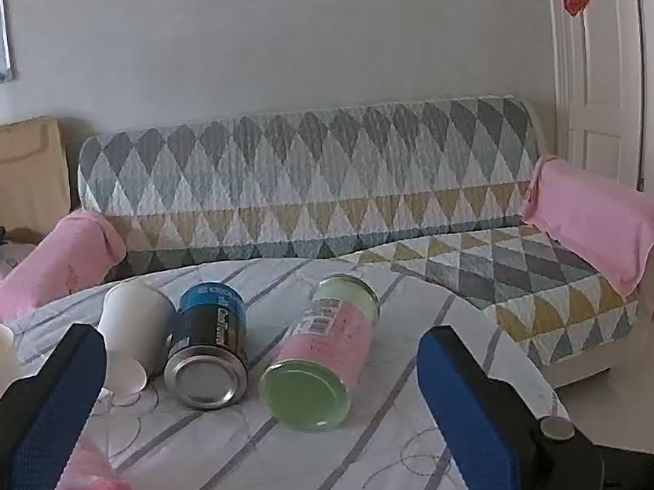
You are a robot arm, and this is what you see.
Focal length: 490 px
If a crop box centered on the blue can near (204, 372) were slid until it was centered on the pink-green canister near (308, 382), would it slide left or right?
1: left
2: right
2: right

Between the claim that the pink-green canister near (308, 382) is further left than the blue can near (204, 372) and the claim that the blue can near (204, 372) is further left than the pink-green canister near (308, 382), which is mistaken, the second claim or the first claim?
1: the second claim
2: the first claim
2: the first claim

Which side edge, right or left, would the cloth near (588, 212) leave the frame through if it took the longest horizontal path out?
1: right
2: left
2: left

